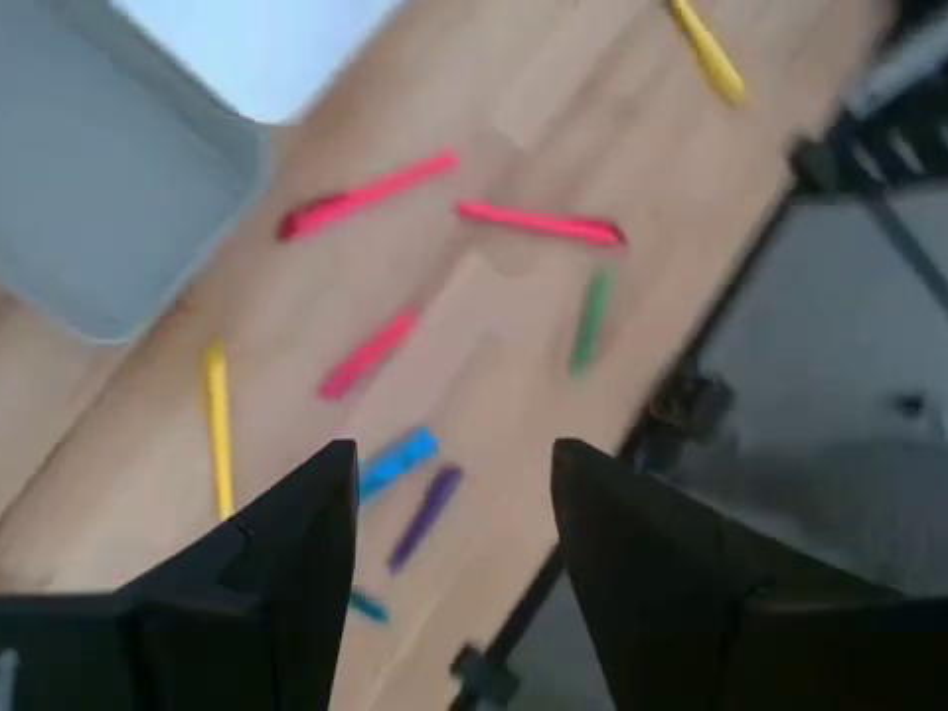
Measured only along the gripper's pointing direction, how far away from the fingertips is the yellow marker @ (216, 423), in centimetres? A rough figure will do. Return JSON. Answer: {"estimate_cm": 27}
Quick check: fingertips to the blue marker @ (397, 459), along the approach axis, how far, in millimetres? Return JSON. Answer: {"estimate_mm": 290}
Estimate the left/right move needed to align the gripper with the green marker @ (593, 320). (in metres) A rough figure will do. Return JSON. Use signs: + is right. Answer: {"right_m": 0.13}
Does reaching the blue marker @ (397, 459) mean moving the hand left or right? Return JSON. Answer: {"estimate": "left"}
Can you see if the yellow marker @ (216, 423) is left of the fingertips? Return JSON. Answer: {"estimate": true}
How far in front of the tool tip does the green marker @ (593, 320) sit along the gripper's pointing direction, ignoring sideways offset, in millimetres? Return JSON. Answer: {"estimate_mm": 375}
